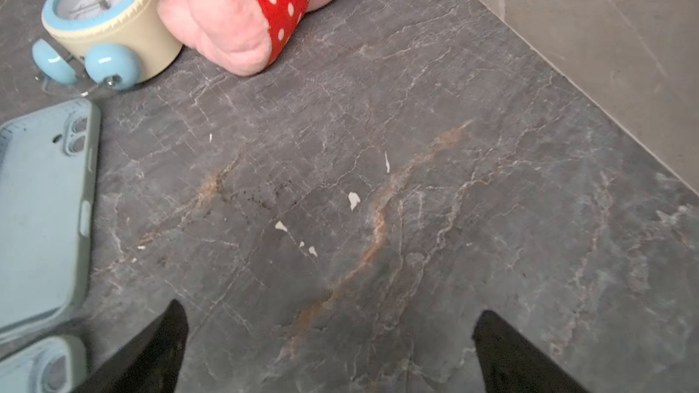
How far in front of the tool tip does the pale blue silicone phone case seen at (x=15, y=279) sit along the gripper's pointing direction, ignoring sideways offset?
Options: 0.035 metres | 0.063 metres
0.063 metres
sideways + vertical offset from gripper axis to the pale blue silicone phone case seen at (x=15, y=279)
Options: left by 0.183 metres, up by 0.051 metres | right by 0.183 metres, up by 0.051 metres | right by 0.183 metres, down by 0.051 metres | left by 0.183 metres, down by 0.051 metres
left by 0.183 metres, down by 0.051 metres
